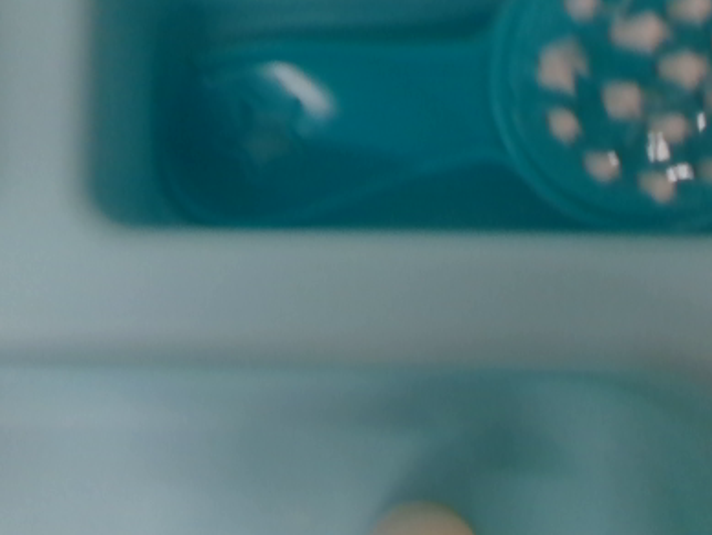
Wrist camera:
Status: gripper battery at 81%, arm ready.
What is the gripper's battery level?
81%

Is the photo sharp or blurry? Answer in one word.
Blurry

How far is the spot at pixel (187,471) from where the picture was taken?
19.9 centimetres

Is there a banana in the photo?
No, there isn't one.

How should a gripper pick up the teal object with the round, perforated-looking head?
Grip it by its handle.

